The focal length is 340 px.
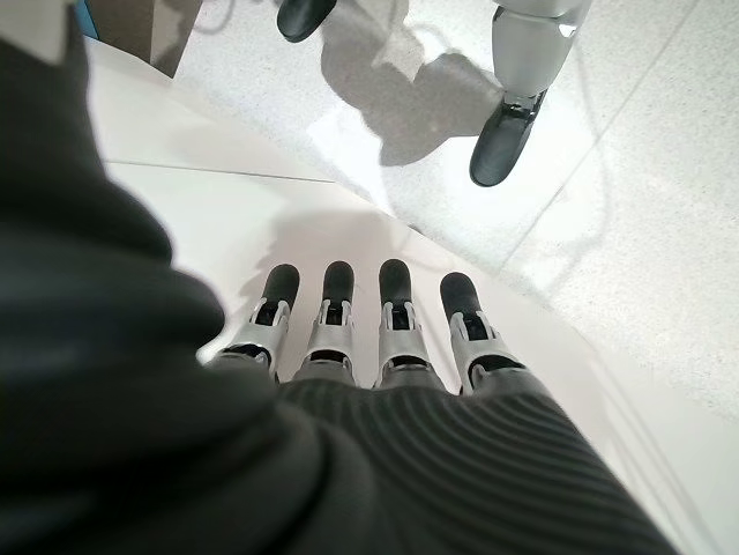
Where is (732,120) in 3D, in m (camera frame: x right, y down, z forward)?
(0.513, -0.215, 0.433)

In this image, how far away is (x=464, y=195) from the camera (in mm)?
546

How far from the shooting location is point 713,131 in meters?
0.443

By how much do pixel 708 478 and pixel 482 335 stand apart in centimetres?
31.7

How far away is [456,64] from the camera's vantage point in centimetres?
50.5

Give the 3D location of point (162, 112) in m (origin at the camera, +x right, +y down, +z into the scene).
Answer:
(-0.183, -0.176, 0.355)

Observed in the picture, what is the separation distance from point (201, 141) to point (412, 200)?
0.345 m

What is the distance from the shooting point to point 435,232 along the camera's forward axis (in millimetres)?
570

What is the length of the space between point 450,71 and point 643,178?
0.310 meters

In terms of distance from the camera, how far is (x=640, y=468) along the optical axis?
210mm

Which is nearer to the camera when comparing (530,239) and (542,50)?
(542,50)

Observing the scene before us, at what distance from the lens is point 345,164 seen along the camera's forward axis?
583 millimetres

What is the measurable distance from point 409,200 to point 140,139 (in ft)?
1.345

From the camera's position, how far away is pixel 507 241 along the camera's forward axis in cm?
54.5

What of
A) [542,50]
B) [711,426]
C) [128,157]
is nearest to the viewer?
[128,157]

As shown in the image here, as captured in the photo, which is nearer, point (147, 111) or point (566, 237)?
point (147, 111)

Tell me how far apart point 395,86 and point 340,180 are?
16.5 centimetres

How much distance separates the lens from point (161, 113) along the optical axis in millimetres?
347

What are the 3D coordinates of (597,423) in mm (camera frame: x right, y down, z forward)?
(176, 95, 237)

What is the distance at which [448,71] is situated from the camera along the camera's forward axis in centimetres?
51.0

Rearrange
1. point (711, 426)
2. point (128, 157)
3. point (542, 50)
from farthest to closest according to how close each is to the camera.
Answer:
point (711, 426) → point (542, 50) → point (128, 157)

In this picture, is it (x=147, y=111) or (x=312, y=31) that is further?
(x=312, y=31)

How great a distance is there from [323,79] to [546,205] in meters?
0.401
